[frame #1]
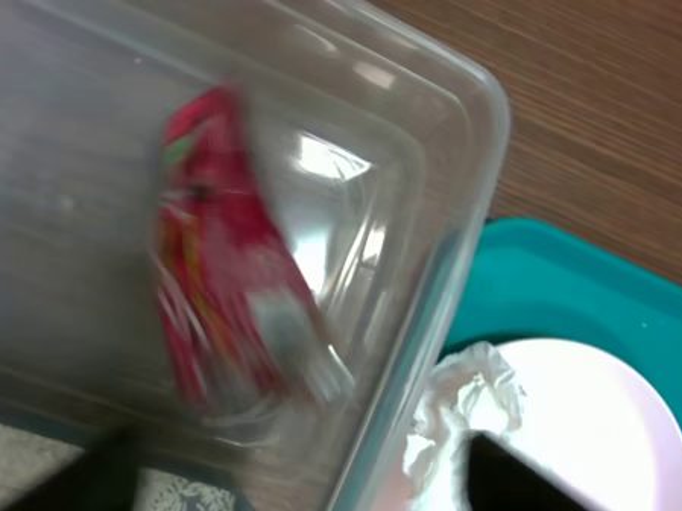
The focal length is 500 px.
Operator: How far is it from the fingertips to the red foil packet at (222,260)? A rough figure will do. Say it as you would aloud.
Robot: fourteen centimetres
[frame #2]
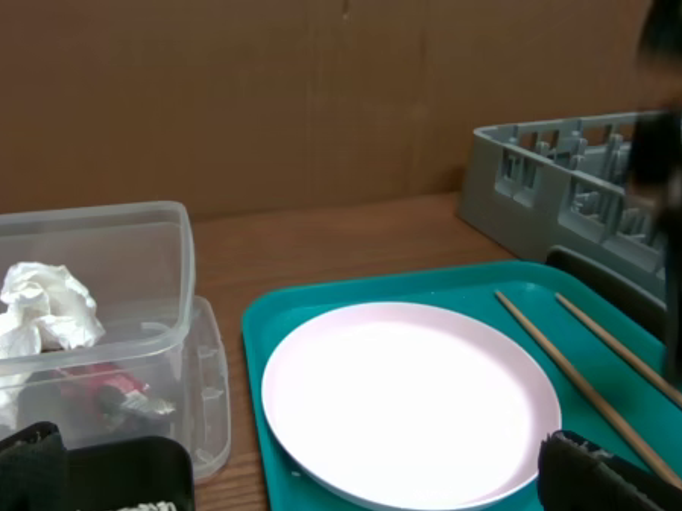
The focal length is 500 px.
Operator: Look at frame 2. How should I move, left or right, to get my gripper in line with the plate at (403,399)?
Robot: right
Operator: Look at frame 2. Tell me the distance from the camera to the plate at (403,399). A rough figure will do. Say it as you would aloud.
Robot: thirty-three centimetres
